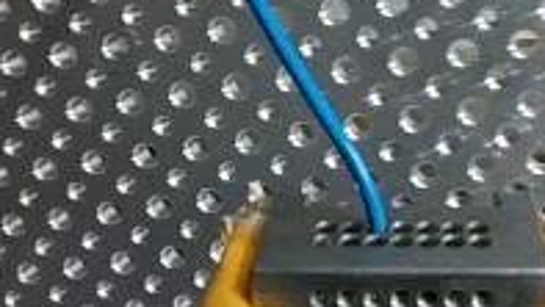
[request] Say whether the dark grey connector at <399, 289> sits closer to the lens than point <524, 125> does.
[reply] yes
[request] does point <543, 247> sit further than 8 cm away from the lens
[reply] yes
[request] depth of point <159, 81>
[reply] 30.1 cm
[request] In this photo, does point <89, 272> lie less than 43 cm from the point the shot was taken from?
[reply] yes
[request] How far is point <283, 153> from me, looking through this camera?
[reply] 29.5 cm
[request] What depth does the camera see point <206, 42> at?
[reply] 29.1 cm
